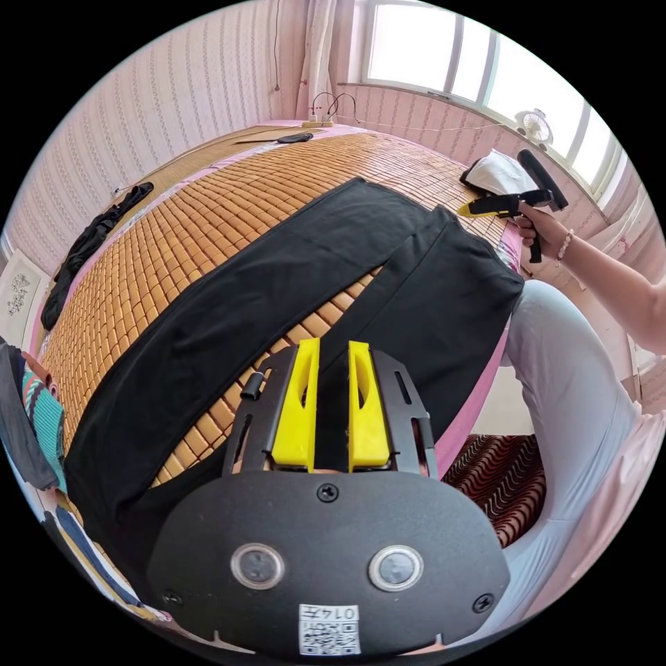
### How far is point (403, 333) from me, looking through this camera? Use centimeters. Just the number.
24.9

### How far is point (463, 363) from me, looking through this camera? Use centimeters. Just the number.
23.9

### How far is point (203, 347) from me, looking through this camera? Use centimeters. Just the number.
22.9

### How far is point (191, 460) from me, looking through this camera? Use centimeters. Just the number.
17.5

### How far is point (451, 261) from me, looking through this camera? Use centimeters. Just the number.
31.0

